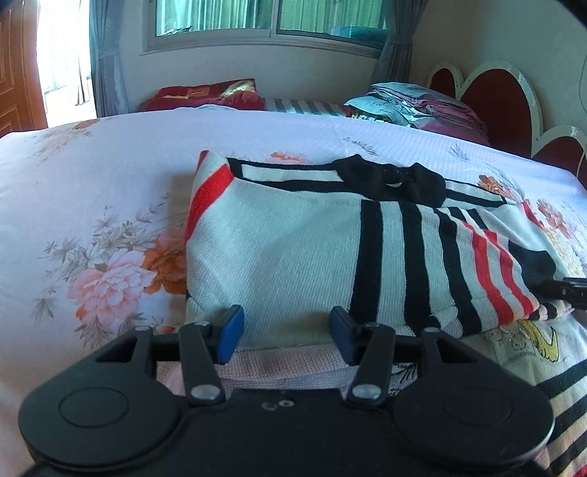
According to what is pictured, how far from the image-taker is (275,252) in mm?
191

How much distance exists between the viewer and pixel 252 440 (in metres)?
0.045

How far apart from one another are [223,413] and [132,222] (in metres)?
0.220

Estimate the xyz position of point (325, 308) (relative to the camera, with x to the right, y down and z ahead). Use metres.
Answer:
(0.023, 0.035, 0.158)

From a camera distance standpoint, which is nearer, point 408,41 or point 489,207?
point 489,207

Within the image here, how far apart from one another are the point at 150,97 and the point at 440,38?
204.0 cm

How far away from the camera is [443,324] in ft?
0.488

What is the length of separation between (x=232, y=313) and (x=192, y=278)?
4.8cm

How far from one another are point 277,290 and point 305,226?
70 millimetres

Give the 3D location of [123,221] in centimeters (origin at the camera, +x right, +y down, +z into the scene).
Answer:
(-15.3, -2.6, 22.2)

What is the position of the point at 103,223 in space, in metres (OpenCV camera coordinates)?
(-0.175, -0.025, 0.217)

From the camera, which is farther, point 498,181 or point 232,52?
point 232,52

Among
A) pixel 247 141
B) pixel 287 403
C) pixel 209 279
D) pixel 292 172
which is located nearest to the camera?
pixel 287 403

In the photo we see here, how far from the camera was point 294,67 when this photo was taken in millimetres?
1487

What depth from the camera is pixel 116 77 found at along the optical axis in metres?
1.228

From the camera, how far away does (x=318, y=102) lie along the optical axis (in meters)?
1.602

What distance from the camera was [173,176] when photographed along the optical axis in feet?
0.915

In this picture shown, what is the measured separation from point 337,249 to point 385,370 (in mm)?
131

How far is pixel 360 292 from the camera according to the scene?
168 millimetres

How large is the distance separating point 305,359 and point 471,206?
0.298 meters

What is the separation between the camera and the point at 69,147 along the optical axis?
32.3cm

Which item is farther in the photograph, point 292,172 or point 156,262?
point 292,172

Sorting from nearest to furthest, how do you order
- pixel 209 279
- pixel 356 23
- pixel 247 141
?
pixel 209 279, pixel 247 141, pixel 356 23
